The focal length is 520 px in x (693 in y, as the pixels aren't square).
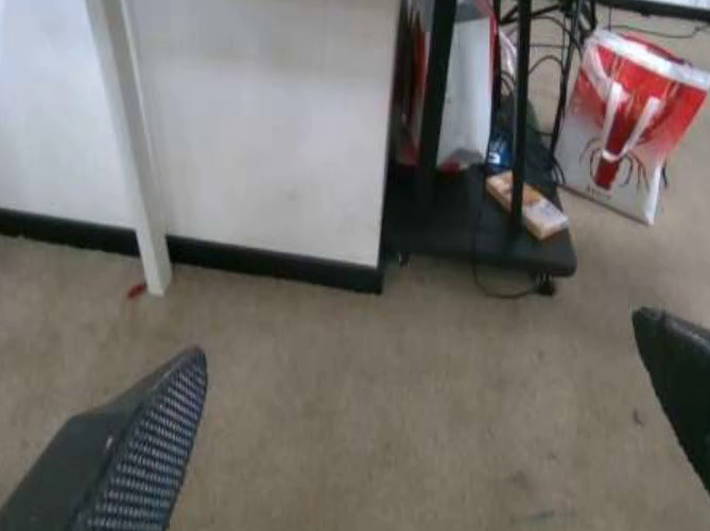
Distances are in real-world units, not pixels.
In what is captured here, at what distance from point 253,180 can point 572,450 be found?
2.213ft

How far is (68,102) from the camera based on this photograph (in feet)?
3.144

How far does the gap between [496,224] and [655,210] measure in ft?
1.880

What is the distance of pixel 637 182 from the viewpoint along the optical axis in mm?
1289

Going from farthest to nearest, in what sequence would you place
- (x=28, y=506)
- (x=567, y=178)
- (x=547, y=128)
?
(x=547, y=128) → (x=567, y=178) → (x=28, y=506)

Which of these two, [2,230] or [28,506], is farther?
[2,230]

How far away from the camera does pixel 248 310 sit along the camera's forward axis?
39.81 inches

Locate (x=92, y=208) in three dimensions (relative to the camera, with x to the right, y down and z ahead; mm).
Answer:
(-525, -84, 1061)

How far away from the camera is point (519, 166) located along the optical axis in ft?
3.401

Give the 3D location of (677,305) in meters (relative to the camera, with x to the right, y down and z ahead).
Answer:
(0.722, 0.068, 1.114)

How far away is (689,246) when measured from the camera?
1.273 m

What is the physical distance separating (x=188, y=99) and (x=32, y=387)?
1.464 feet

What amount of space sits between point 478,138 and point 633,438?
0.558 meters

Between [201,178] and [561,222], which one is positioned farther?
[561,222]

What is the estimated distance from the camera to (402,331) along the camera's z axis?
0.999 m

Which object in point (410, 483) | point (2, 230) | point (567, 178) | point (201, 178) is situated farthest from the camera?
point (567, 178)

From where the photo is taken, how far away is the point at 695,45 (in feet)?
7.978

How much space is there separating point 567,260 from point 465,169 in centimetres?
29.5

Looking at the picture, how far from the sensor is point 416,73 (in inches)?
45.16

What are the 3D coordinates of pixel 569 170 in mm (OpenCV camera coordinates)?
(580, -190, 1373)

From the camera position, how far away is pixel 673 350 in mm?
99

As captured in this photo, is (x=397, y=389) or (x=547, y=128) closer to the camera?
(x=397, y=389)

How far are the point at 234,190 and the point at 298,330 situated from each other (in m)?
0.236
